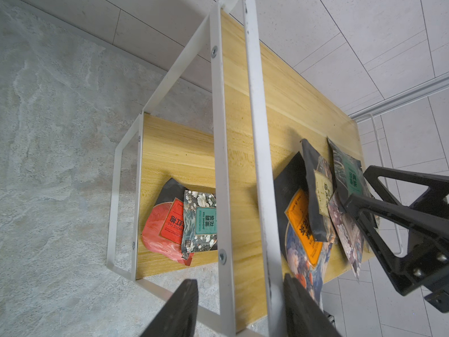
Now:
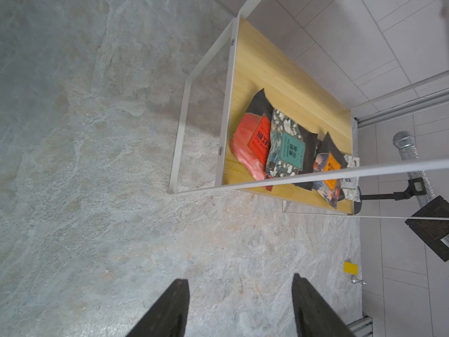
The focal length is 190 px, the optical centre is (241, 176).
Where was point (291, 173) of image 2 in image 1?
[210, 241]
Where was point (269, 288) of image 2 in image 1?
hidden
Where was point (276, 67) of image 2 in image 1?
[189, 145]
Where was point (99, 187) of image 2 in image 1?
[26, 284]
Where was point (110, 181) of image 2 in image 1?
[38, 274]
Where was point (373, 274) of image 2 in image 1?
hidden
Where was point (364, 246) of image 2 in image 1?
hidden
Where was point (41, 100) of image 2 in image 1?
out of view
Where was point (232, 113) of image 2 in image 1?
[142, 207]
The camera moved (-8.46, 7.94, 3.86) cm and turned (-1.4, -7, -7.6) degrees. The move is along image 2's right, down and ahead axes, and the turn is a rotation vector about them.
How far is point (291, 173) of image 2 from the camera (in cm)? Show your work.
Same point in image 1: (210, 241)
Lens distortion: small
Corrected for the turn = (210, 241) rotated by (1.4, 7, 7.6) degrees = (226, 232)
Shift in x = 226 − 291 = -65 px
Pixels from centre = 226 − 241 = -15 px
Depth = (focal length × move right − pixels from centre × move ahead) ÷ shift = (190 × (-8.46) − (-15) × 3.86) ÷ (-65) = (-1607.4 − (-57.9)) ÷ (-65) = -1549.5 ÷ (-65) = 23.8 cm
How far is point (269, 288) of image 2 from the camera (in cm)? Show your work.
Same point in image 1: hidden, so can't triangulate
Estimated depth ≈ 42.1 cm
